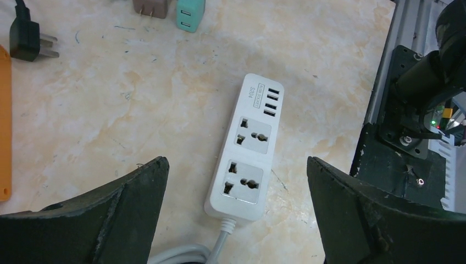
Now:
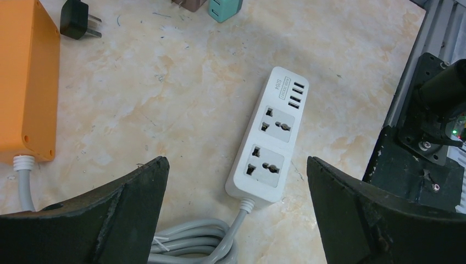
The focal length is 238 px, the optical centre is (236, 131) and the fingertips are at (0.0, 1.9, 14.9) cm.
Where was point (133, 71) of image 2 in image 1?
[97, 91]
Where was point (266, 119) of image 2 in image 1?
[241, 130]
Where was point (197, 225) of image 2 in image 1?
[175, 253]
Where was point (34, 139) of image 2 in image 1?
out of view
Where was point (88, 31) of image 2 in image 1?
[43, 51]
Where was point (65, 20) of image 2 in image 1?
[14, 42]
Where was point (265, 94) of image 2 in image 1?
[239, 104]
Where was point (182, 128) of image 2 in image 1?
[154, 148]
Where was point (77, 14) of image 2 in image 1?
[26, 35]
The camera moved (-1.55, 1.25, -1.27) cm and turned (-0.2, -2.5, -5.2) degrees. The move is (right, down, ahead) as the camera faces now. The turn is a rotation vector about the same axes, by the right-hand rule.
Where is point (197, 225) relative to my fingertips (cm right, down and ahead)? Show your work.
In image 1: (175, 253)
Lens distortion: small
Without the rotation = (175, 253) rotated by (0.2, 2.5, 5.2) degrees = (175, 245)
Shift in x = 175 - 197 = -22 px
Pixels from centre = 175 - 236 = -61 px
Depth = (focal length * move right - pixels from centre * move ahead) / shift = (238 * (-1.55) - (-61) * (-1.27)) / (-22) = (-368.9 - 77.47) / (-22) = -446.37 / (-22) = 20.3 cm
Right of the camera = (x - centre x) * depth / focal length = (197 - 236) * 20.3 / 238 = -3.3 cm
Down from the camera = (y - centre y) * depth / focal length = (225 - 131) * 20.3 / 238 = 8.0 cm
Offset = (right, down, depth) - fingertips = (-3.3, 8.0, 20.3) - (0.0, 1.9, 14.9) = (-3.3, 6.1, 5.4) cm
Between the fingers? no
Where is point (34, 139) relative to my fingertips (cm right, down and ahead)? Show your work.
In image 1: out of view, so can't triangulate
Depth by eye: about 19.2 cm
Right of the camera: about -16.6 cm
Down from the camera: about 0.6 cm
Offset = (right, down, depth) - fingertips = (-16.6, 0.6, 19.2) - (0.0, 1.9, 14.9) = (-16.6, -1.3, 4.3) cm
Between the fingers? no
